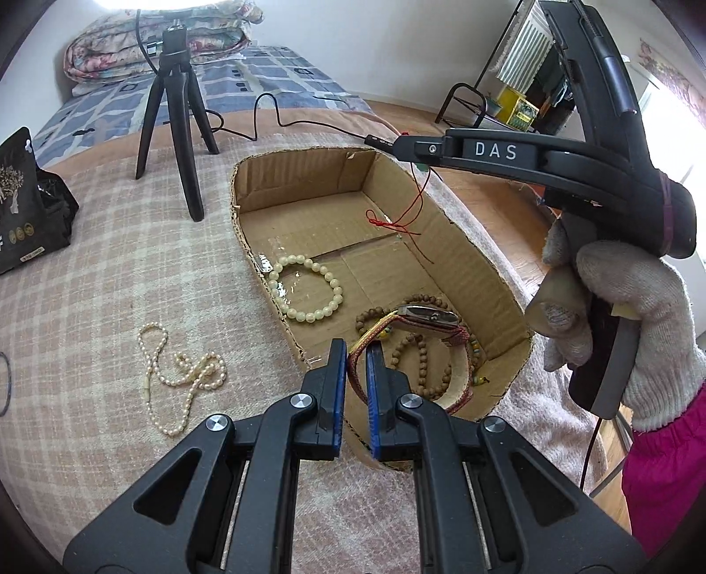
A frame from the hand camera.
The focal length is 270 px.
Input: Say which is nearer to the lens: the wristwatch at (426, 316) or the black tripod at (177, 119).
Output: The wristwatch sits closer.
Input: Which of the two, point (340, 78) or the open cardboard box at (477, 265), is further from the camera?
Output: Probably point (340, 78).
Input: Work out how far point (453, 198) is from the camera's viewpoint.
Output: Point (453, 198) sits about 0.38m away.
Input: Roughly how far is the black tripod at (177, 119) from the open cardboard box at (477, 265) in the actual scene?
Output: Estimated: 0.31m.
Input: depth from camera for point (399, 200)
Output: It's about 0.28m away.
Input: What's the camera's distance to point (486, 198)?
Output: Its depth is about 1.17m.
